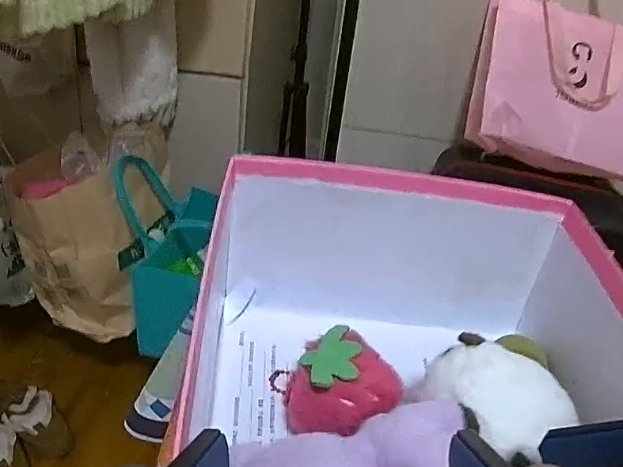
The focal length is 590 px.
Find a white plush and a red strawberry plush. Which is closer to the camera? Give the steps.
White plush: at (502, 394), depth ≈ 25.2 cm
Red strawberry plush: at (343, 382), depth ≈ 28.8 cm
Comparison: 25.2 < 28.8
Answer: white plush
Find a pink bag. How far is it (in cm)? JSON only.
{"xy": [565, 93], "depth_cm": 84.4}
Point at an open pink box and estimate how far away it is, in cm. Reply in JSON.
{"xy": [391, 176], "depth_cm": 31.8}
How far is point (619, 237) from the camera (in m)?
0.885
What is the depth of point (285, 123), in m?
1.278
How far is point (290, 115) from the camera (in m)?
1.252
